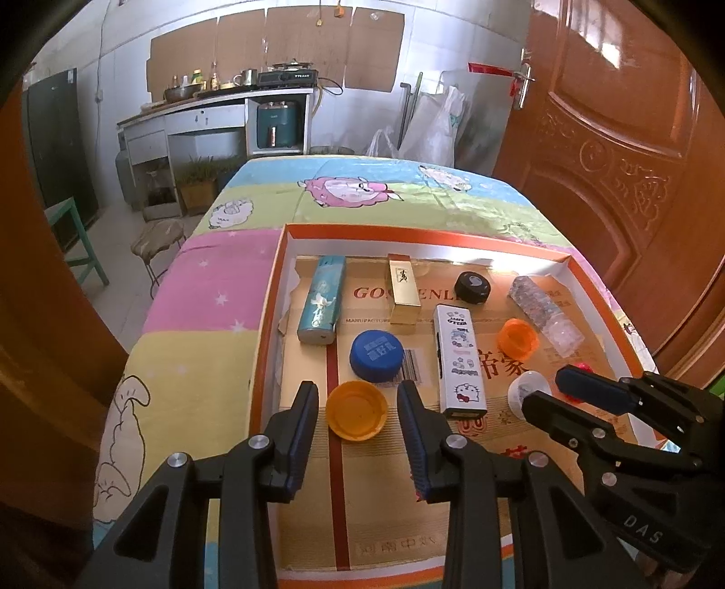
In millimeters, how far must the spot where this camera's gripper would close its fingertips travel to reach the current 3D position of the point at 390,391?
27

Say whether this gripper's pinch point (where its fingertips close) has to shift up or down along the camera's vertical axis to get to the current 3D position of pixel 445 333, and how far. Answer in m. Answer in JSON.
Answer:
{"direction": "up", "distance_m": 0.025}

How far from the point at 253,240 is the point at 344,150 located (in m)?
1.715

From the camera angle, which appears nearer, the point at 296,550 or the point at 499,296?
the point at 296,550

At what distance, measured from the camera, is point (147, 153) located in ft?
3.520

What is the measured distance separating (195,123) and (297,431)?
167.0 centimetres

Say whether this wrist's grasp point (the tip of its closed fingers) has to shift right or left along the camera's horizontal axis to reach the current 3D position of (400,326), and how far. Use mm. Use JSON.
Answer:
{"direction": "right", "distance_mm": 27}

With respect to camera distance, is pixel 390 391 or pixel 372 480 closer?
pixel 372 480

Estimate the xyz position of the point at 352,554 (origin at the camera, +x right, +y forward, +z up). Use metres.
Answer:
(-0.004, 0.095, -0.111)

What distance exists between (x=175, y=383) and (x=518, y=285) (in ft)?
0.879

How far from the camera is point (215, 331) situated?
0.169 m

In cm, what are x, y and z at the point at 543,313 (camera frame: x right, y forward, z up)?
(14.8, 19.1, 0.3)

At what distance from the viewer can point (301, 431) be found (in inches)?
3.37

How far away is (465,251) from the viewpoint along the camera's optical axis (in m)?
0.236

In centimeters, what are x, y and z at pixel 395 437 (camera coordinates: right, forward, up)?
(1.8, 13.5, -6.3)

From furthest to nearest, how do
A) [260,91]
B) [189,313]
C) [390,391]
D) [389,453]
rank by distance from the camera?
[260,91] > [189,313] > [390,391] > [389,453]

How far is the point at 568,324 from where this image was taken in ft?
0.579

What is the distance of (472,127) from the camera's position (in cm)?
118.8

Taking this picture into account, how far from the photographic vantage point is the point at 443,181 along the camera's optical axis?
1.339ft

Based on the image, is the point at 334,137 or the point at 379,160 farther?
the point at 334,137

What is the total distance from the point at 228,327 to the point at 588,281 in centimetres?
33.5

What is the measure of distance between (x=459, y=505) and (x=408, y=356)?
11.5 cm

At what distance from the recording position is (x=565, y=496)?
47 millimetres

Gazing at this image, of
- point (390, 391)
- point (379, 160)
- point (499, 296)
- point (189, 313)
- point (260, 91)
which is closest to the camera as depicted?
point (390, 391)

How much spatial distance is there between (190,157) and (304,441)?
1966 millimetres

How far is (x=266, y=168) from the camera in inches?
15.32

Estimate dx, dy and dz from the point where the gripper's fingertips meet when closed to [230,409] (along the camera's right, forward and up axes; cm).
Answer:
(-7.2, 0.6, -1.6)
